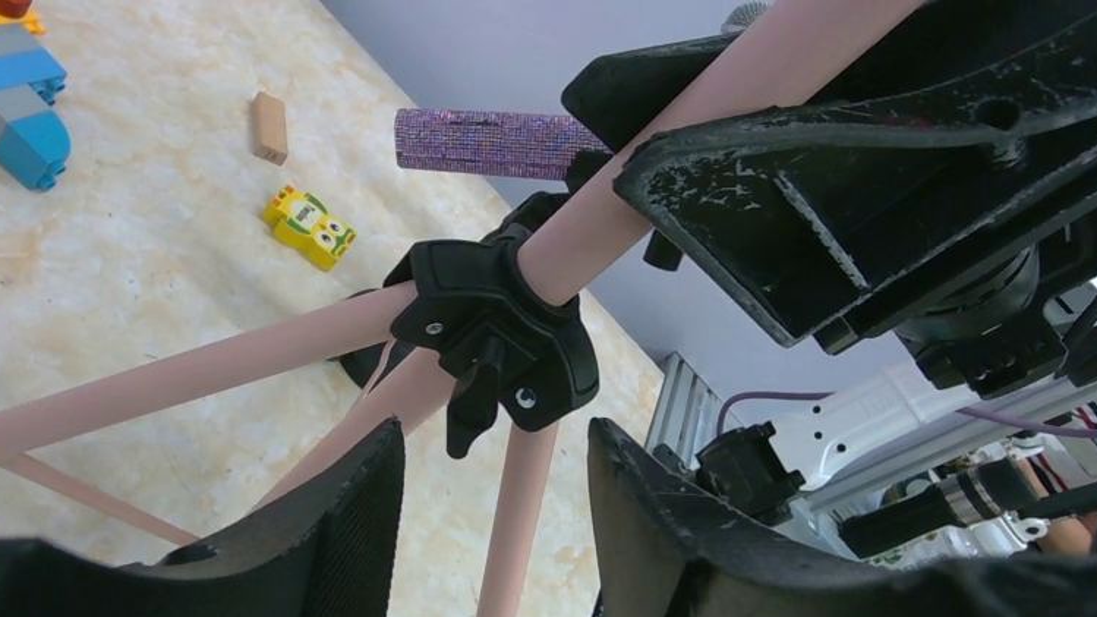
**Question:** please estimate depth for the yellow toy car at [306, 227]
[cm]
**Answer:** 51.3 cm.

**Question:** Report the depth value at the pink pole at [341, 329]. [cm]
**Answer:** 16.1 cm.

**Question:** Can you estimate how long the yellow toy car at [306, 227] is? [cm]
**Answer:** 7.0 cm.

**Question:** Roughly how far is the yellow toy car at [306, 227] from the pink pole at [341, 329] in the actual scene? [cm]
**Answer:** 38.1 cm.

